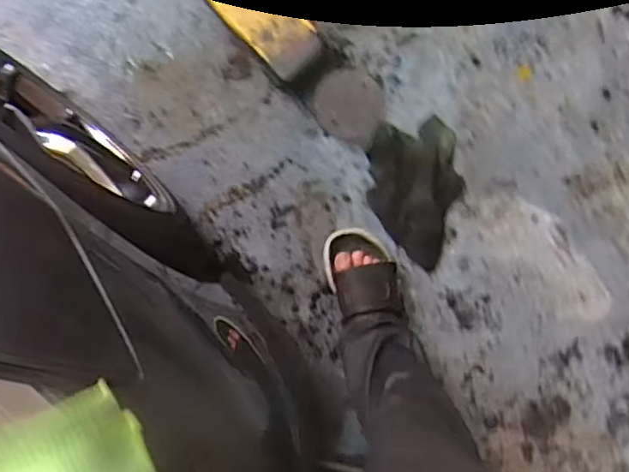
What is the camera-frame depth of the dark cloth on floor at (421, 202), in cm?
108.2
